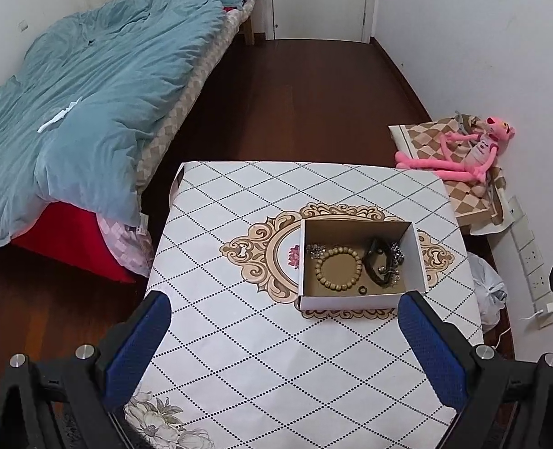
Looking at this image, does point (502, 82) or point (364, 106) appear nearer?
point (502, 82)

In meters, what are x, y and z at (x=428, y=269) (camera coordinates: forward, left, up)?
(0.428, -0.263, -0.081)

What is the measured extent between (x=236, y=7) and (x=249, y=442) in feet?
6.48

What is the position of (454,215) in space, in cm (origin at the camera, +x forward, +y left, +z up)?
(48.6, -36.2, 1.5)

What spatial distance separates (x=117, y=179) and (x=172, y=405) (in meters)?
0.41

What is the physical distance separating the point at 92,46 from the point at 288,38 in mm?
1658

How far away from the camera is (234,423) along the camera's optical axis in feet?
1.03

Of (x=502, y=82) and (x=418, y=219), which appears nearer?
(x=418, y=219)

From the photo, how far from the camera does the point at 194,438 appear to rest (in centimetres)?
29.7

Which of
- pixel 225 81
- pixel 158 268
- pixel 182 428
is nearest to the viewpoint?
pixel 182 428

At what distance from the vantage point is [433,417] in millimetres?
290

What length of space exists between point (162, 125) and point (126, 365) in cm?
72.7

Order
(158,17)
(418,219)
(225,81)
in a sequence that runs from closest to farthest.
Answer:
(418,219), (158,17), (225,81)

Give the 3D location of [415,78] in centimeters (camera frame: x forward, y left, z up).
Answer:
(137.0, -84.1, 87.6)

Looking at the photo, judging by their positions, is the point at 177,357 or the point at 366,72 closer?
the point at 177,357

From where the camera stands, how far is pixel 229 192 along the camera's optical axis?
538mm

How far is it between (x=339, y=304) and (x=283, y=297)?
9.1 centimetres

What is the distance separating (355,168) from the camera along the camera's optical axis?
0.56 meters

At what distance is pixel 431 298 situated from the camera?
0.40 m

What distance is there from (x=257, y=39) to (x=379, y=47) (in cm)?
107.6

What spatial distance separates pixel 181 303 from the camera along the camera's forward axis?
0.41 metres

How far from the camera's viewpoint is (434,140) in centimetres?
90.6

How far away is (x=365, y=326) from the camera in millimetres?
385
